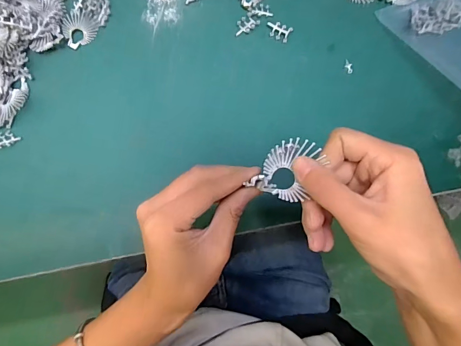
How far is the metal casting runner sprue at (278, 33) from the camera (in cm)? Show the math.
Endpoints: (267, 22), (292, 32)
True size ≈ 3.0 cm
Size in the image = √((292 - 267)² + (32 - 22)²) = 27 px
Focal length ≈ 340 px
Distance = focal length × true size / size in the image = 340 × 3.0 / 27 = 37.8 cm
